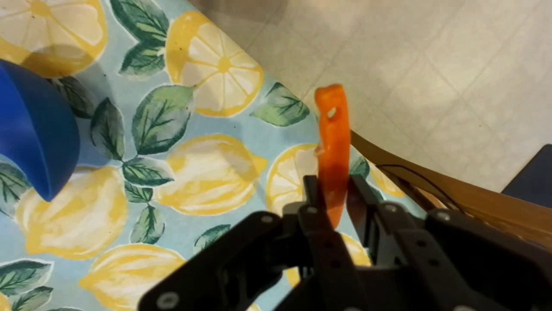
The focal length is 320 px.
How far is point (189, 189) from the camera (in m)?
0.256
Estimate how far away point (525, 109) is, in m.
1.202
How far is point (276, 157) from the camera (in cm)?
26.3
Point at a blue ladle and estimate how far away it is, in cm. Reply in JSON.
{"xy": [47, 125], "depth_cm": 17.2}
